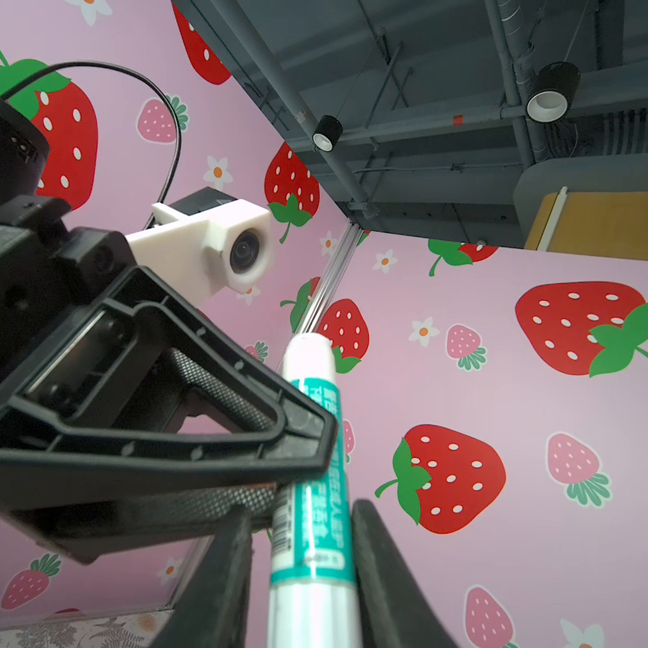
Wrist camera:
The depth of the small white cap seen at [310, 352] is 11.5 cm.
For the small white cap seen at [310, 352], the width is 1.6 cm.
